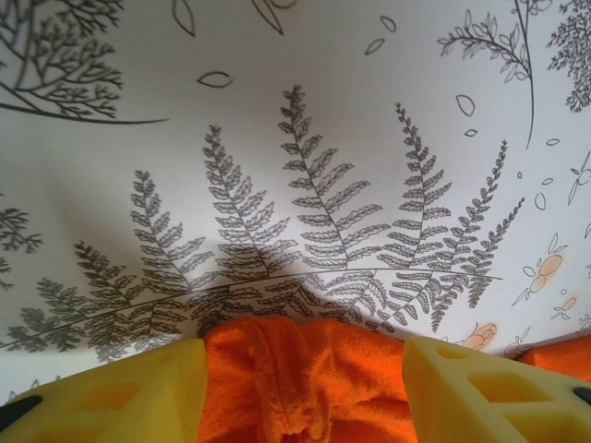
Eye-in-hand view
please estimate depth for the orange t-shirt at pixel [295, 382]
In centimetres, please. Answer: It's about 10.6 cm away.
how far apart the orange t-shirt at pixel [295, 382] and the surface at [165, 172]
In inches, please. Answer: Estimated: 2.8 in.
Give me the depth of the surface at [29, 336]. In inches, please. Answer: The surface at [29, 336] sits about 3.3 in away.
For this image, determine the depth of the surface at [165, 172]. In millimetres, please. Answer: 78 mm from the camera.
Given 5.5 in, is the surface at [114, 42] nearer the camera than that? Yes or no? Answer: Yes.
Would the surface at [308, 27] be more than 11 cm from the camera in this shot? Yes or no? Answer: No.
